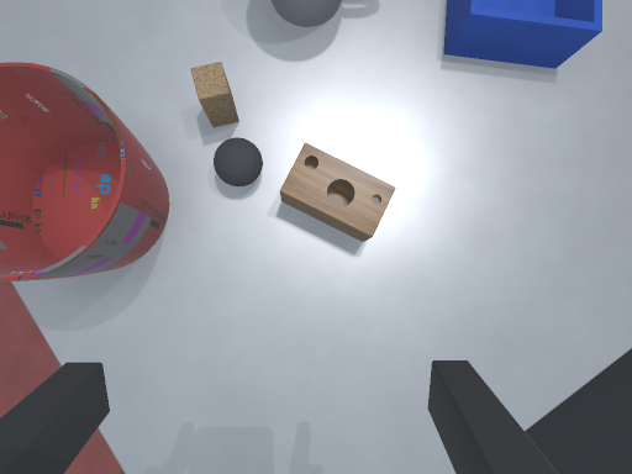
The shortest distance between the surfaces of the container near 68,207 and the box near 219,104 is 0.053 metres.
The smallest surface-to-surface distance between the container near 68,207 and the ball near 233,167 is 0.043 metres.
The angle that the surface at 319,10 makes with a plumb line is 7°.
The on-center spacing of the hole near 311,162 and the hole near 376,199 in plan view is 0.058 metres.
